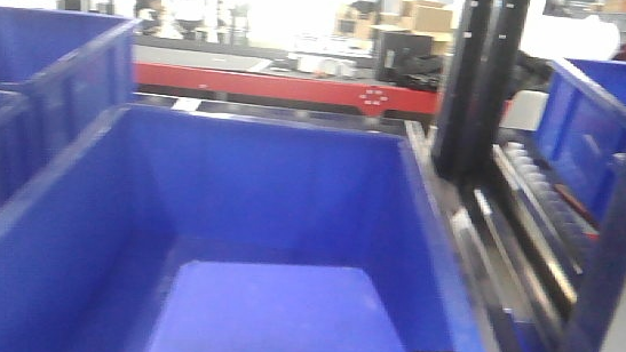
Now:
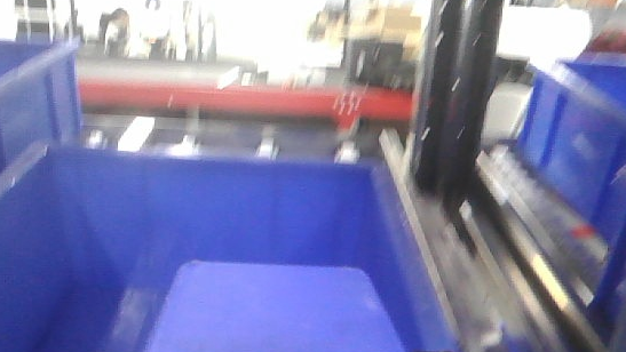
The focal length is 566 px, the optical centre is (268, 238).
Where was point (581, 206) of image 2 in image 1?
[583, 197]
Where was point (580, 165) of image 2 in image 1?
[585, 161]
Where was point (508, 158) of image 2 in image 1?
[522, 154]
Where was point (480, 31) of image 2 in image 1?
[505, 31]
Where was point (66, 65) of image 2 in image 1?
[126, 40]
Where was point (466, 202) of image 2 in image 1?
[480, 187]
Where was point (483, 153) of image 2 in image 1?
[500, 145]
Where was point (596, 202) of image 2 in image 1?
[598, 192]
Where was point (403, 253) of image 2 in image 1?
[422, 208]
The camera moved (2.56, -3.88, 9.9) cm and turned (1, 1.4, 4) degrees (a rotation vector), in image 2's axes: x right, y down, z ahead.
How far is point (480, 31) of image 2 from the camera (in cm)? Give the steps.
Same point in image 1: (505, 31)
Lens distortion: small
Without the rotation = (505, 31) rotated by (-1, -1.4, -4) degrees = (473, 29)
Parallax in x = 473 − 480 = -7 px, too small to triangulate
Depth ≈ 85.4 cm
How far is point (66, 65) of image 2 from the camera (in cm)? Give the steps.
Same point in image 1: (126, 40)
Lens distortion: small
Without the rotation = (126, 40) rotated by (-1, -1.4, -4) degrees = (99, 61)
Parallax in x = 99 − 66 = 33 px
Pixels from centre = 99 − 268 = -169 px
Depth = (focal length × move right − pixels from centre × move ahead) ÷ parallax = (566 × 2.56 − (-169) × 9.9) ÷ 33 = (1448.96 − (-1673.1)) ÷ 33 = 3122.06 ÷ 33 = 94.6 cm
